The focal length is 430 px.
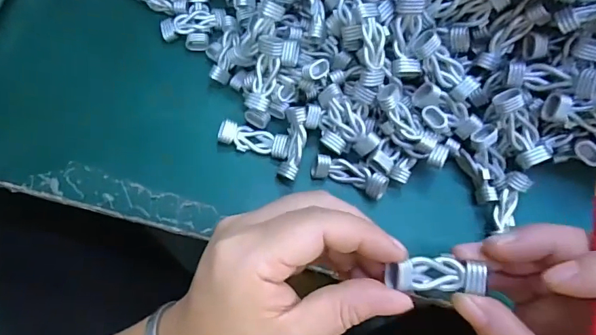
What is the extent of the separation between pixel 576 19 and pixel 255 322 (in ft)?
0.71

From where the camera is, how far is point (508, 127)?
25.8cm

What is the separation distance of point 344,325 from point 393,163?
0.11 meters

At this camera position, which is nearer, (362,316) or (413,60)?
(362,316)

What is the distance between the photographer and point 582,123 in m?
0.25

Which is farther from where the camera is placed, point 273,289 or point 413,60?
point 413,60

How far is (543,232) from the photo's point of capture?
19.5 centimetres

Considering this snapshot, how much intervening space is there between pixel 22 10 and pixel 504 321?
1.166 ft

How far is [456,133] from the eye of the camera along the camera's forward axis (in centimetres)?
27.0

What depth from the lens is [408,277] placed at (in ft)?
0.66

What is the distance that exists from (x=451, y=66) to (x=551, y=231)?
106 millimetres

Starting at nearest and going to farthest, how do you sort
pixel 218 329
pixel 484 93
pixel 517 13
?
1. pixel 218 329
2. pixel 517 13
3. pixel 484 93

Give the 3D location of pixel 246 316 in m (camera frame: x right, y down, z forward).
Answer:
(-0.021, 0.060, 0.176)

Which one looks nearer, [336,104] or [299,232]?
[299,232]

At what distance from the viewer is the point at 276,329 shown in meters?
0.18

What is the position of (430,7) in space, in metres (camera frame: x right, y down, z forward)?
(0.076, -0.093, 0.251)

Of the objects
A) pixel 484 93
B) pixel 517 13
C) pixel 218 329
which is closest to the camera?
pixel 218 329

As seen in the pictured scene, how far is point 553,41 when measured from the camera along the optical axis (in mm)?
254

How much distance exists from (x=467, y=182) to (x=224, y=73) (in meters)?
0.17

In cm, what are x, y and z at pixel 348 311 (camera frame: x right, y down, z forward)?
(2.1, 6.2, 19.2)

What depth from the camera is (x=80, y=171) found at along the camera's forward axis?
10.35 inches

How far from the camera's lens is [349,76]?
0.867 ft
